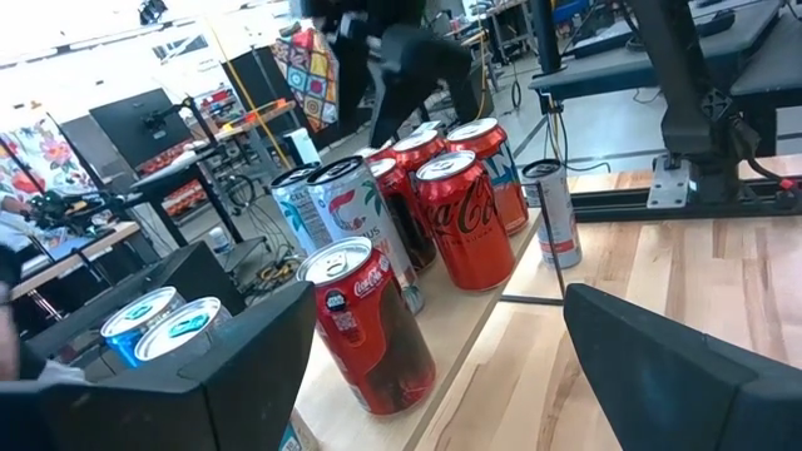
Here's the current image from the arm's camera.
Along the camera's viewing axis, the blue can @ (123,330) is ten inches out.
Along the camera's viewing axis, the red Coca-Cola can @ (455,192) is fourteen inches out.
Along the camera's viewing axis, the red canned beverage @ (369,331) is ten inches out.
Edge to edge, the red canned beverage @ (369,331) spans two inches.
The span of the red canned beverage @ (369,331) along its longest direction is five inches.
